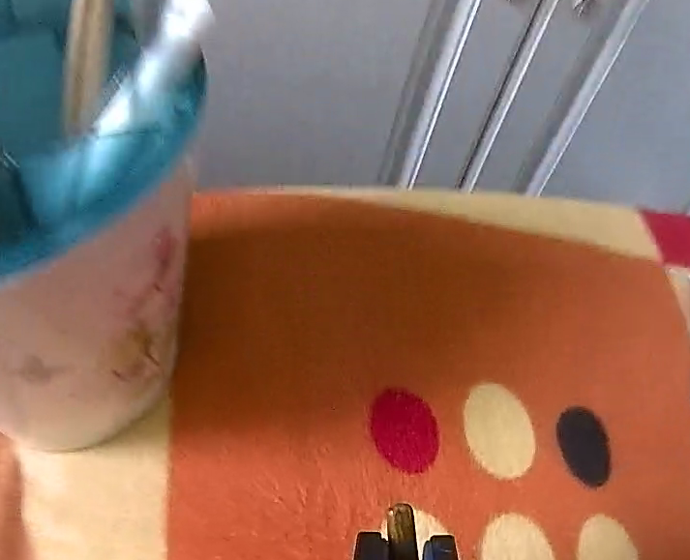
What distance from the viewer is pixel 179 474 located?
20.0 cm

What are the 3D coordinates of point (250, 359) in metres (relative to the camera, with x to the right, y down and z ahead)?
(-0.038, 0.031, 0.234)

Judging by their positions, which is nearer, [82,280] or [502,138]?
[82,280]

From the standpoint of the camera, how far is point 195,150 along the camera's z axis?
15.2 centimetres

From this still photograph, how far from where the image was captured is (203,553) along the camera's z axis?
0.184 metres

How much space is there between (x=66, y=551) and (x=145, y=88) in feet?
0.495

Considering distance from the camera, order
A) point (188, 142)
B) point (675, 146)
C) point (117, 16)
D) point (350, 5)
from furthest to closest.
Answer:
point (675, 146), point (350, 5), point (117, 16), point (188, 142)

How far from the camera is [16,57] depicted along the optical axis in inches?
6.73

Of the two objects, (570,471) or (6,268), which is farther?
(570,471)

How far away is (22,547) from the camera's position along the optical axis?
173mm

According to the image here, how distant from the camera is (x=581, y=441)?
233 millimetres

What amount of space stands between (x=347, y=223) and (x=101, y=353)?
0.156m

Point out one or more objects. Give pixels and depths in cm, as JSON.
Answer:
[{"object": "floral utensil cup", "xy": [61, 333], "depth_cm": 13.7}]

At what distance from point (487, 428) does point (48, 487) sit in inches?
6.79

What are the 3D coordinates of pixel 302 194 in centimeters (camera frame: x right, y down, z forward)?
(-2.1, -4.3, 29.7)

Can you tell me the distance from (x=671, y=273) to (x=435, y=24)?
30.2 centimetres

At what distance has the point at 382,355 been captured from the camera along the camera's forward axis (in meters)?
0.245

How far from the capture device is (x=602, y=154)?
64.8 cm
